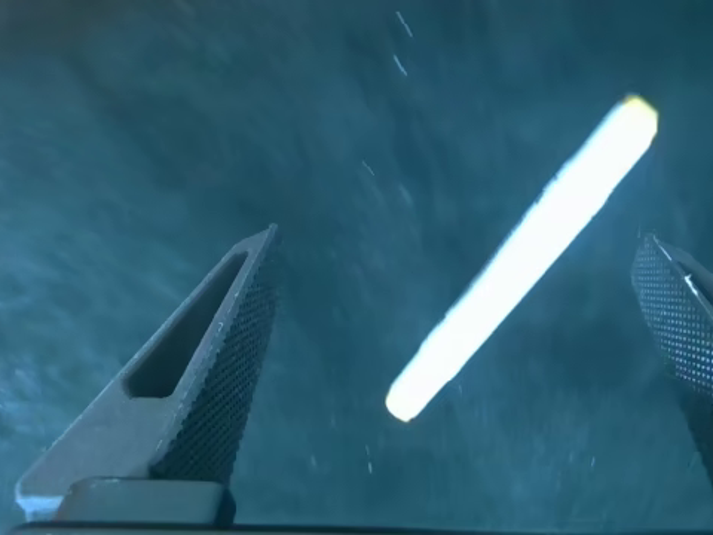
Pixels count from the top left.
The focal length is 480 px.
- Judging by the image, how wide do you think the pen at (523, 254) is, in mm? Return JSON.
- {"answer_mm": 19}
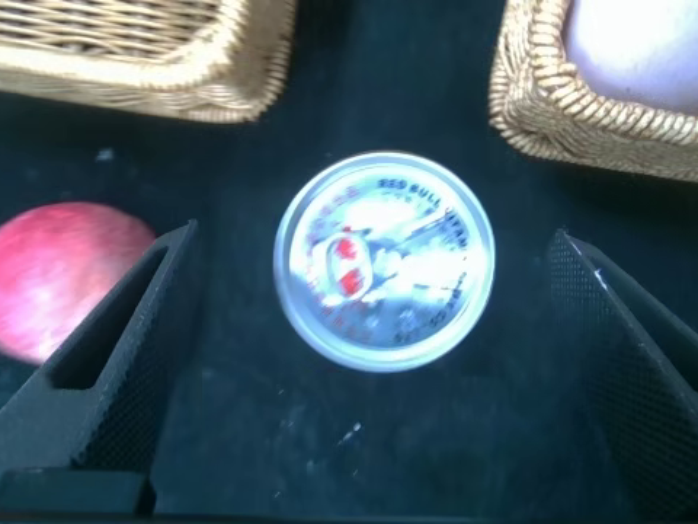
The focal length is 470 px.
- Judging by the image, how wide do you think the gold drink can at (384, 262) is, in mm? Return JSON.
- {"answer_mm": 60}
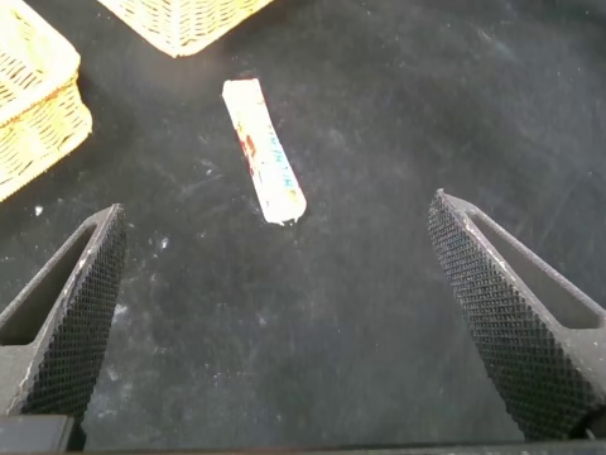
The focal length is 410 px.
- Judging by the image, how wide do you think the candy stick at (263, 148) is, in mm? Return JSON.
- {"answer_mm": 29}
